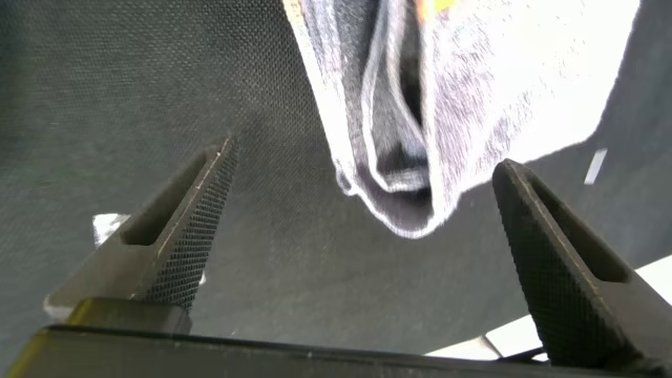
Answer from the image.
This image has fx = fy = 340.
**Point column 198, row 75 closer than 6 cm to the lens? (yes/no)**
no

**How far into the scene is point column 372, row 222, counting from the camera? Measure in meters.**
approximately 0.200 m

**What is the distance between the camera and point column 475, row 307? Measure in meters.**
approximately 0.287 m

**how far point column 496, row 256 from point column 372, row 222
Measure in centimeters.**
approximately 12.8 cm

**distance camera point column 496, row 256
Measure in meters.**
approximately 0.264 m

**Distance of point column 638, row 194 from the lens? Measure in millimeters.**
approximately 299 mm

